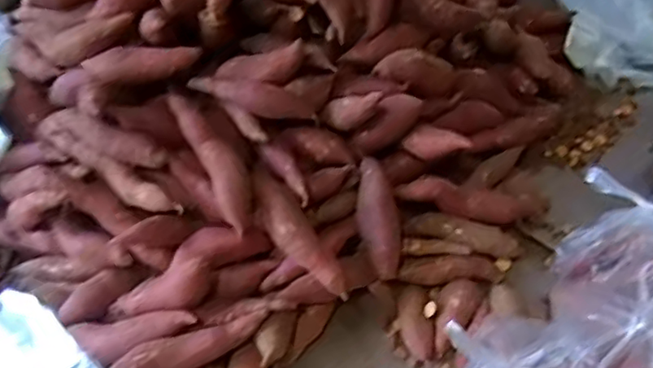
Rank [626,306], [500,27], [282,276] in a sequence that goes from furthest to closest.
[500,27]
[282,276]
[626,306]

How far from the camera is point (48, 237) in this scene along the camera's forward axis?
30.34 inches

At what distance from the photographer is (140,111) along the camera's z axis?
0.731m

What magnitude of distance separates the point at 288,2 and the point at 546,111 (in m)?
0.351

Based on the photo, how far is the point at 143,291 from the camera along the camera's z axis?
68.4 centimetres

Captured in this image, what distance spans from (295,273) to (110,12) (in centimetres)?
35.3

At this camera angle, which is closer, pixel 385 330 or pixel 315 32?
pixel 385 330

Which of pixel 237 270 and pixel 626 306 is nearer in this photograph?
pixel 626 306

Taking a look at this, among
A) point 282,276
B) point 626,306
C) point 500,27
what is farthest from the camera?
point 500,27

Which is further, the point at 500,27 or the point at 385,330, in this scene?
the point at 500,27

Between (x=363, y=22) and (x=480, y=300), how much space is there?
1.133ft

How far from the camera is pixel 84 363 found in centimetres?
64.7

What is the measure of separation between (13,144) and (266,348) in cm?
38.9

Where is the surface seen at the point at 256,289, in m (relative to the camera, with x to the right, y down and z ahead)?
(-0.077, 0.120, 0.703)

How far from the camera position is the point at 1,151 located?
29.85 inches

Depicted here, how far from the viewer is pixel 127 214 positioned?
0.723m

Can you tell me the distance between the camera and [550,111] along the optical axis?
0.812m

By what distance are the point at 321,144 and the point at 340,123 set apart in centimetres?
3.4

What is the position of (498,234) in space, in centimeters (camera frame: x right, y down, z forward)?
(20.0, 6.0, 71.3)

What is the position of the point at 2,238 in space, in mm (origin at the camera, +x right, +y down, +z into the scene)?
(-389, 69, 785)

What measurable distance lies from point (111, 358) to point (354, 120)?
361mm

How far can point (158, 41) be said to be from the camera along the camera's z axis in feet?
2.405

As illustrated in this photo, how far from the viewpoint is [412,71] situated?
732mm
